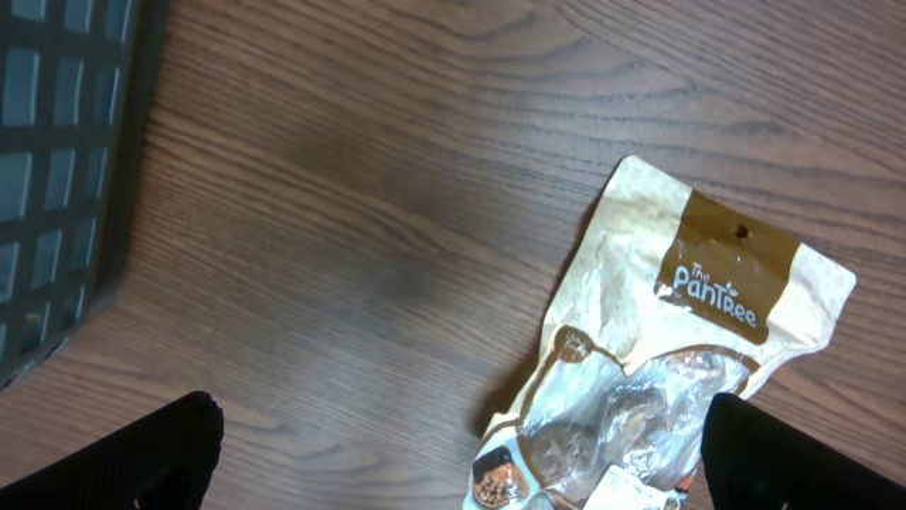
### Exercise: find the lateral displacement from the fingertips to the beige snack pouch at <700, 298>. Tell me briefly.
13.0 cm to the right, more or less.

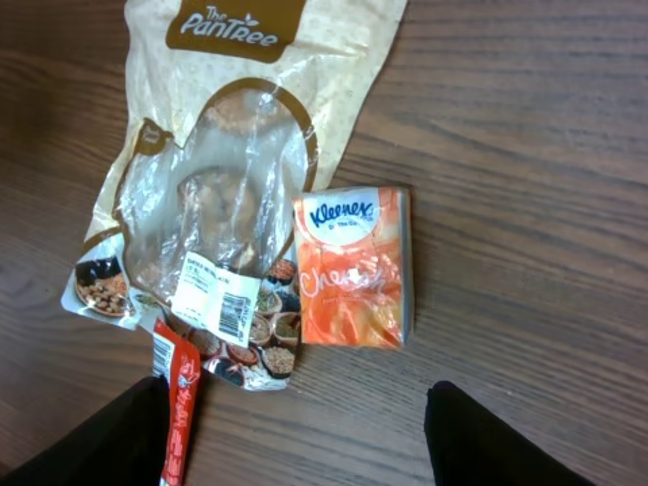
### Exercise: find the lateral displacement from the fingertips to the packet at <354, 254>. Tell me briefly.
2.3 cm to the right, more or less.

